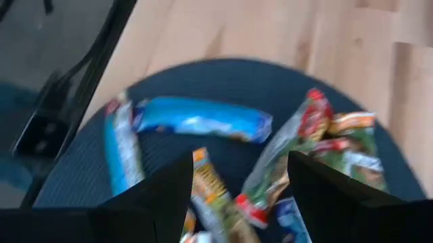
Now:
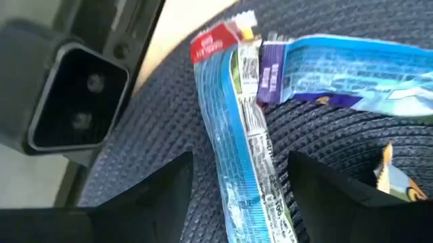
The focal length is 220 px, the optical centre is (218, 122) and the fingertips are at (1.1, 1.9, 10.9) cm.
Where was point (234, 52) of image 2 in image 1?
[119, 109]
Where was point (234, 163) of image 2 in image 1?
[115, 161]
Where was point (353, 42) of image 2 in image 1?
[171, 99]
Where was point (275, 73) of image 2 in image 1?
[139, 118]
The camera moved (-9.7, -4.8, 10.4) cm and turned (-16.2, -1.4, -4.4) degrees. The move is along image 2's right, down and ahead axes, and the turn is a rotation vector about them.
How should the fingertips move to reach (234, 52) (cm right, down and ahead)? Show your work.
Match in image 1: (119, 109)
Lens distortion: small
Corrected for the turn = (119, 109) rotated by (16.2, 1.4, 4.4) degrees = (123, 36)
Shift in x = 123 - 234 = -111 px
Pixels from centre = 123 - 218 = -95 px
Depth = (focal length * move right - pixels from centre * move ahead) / shift = (220 * (-9.7) - (-95) * 10.4) / (-111) = (-2134 - (-988)) / (-111) = -1146 / (-111) = 10.3 cm
Right of the camera = (x - centre x) * depth / focal length = (234 - 218) * 10.3 / 220 = 0.7 cm
Down from the camera = (y - centre y) * depth / focal length = (52 - 122) * 10.3 / 220 = -3.3 cm
From the fingertips = (right, down, depth) - fingertips = (0.7, -3.3, 10.3) - (1.1, 1.9, 10.9) = (-0.4, -5.2, -0.6) cm
Would closing now pinch that exact spot? no
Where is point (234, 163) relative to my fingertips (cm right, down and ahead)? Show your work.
Match in image 1: (115, 161)
Lens distortion: small
Corrected for the turn = (115, 161) rotated by (16.2, 1.4, 4.4) degrees = (122, 91)
Shift in x = 122 - 234 = -112 px
Pixels from centre = 122 - 218 = -96 px
Depth = (focal length * move right - pixels from centre * move ahead) / shift = (220 * (-9.7) - (-96) * 10.4) / (-112) = (-2134 - (-998.4)) / (-112) = -1135.6 / (-112) = 10.1 cm
Right of the camera = (x - centre x) * depth / focal length = (234 - 218) * 10.1 / 220 = 0.7 cm
Down from the camera = (y - centre y) * depth / focal length = (163 - 122) * 10.1 / 220 = 1.9 cm
From the fingertips = (right, down, depth) - fingertips = (0.7, 1.9, 10.1) - (1.1, 1.9, 10.9) = (-0.4, 0.0, -0.8) cm
Would closing now pinch that exact spot? yes
